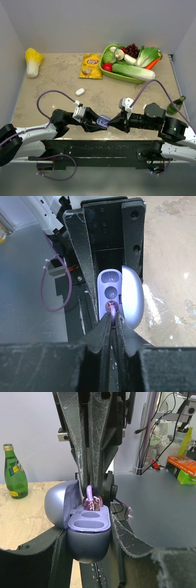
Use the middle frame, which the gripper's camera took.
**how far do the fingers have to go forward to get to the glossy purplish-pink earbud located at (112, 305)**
For the fingertips to be even with the glossy purplish-pink earbud located at (112, 305), the arm must advance 1.6 cm.

